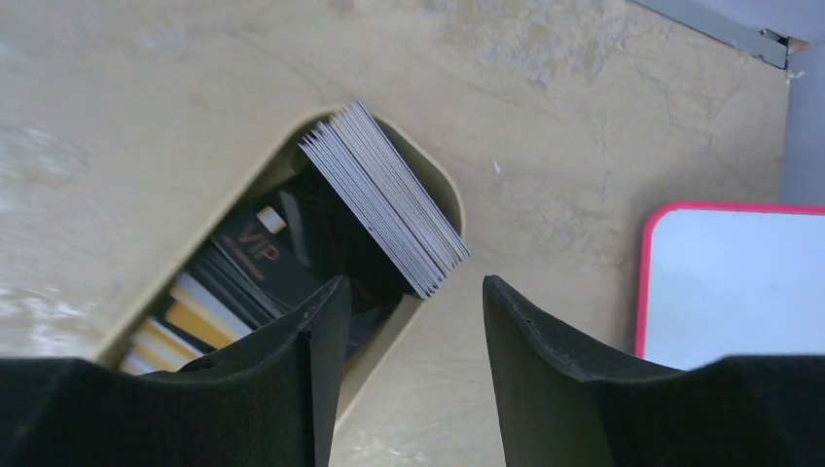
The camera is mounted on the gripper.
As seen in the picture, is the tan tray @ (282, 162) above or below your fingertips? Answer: Above.
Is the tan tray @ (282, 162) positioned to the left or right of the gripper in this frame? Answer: Left.
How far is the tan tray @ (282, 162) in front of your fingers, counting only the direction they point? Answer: 8.5 cm.
